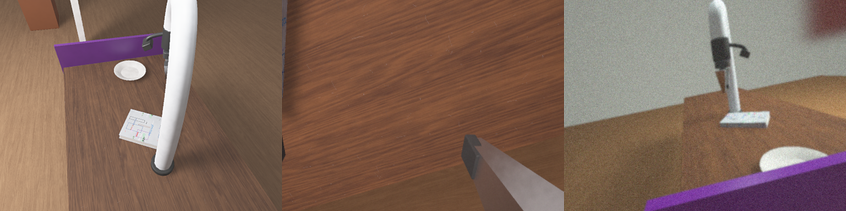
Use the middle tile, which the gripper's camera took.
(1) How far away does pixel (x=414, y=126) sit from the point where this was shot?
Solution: It's about 0.37 m away.
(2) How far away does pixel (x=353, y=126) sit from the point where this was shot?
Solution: It's about 0.36 m away.
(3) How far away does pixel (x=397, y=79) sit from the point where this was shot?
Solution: It's about 0.34 m away.
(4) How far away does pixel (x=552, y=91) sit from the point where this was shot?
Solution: It's about 0.38 m away.
